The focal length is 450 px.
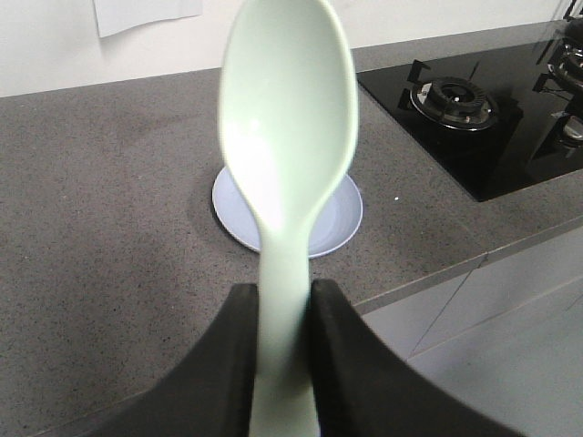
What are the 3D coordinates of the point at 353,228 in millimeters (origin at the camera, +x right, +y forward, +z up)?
(104, 638, -45)

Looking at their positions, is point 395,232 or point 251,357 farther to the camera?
point 395,232

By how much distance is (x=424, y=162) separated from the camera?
0.798 metres

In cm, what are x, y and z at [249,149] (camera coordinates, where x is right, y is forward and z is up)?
(-0.9, 13.7, 1.4)

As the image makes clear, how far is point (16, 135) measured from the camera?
2.382 ft

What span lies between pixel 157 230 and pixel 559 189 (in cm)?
67.5

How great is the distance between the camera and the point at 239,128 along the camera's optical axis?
0.139 meters

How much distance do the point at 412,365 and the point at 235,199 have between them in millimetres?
641

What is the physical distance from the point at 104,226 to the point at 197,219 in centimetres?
12.4

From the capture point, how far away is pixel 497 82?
3.357 feet

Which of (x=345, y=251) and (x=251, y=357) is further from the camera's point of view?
(x=345, y=251)

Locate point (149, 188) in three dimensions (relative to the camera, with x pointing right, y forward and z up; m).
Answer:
(-0.196, 0.681, 0.012)

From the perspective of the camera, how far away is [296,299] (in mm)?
117

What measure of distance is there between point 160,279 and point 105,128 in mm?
321

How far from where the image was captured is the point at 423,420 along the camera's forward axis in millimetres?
62

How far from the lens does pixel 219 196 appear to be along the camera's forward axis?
2.134ft

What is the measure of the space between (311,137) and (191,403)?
8.7 centimetres

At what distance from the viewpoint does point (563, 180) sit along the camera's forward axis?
806 millimetres

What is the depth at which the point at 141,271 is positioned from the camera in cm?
57.9

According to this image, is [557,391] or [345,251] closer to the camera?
[345,251]

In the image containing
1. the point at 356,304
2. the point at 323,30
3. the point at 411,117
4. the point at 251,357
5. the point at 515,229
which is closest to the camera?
the point at 251,357

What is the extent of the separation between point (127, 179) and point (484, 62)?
87.2cm

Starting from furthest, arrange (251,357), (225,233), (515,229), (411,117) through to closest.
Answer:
(411,117)
(515,229)
(225,233)
(251,357)
